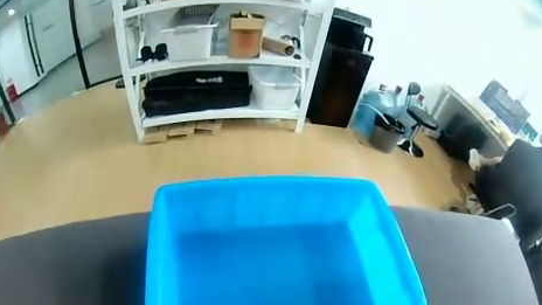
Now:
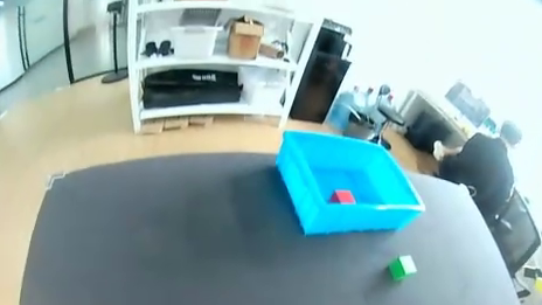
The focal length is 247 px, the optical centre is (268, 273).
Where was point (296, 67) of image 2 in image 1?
[309, 64]
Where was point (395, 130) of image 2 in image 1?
[427, 134]
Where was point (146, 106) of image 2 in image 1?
[148, 114]
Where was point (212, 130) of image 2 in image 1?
[220, 137]
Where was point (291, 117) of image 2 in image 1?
[308, 121]
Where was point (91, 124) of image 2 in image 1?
[98, 133]
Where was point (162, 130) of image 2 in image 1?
[167, 138]
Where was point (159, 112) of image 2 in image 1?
[162, 120]
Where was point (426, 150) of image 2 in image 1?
[461, 158]
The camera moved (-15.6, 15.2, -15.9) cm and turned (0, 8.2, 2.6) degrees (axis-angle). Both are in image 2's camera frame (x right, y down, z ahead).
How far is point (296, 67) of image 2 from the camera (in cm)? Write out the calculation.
Match in image 1: (309, 64)
Lens distortion: too large to triangulate
Estimated depth ≈ 122.4 cm
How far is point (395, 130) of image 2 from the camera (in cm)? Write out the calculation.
Match in image 1: (427, 134)
Lens distortion: too large to triangulate
Estimated depth ≈ 222.2 cm
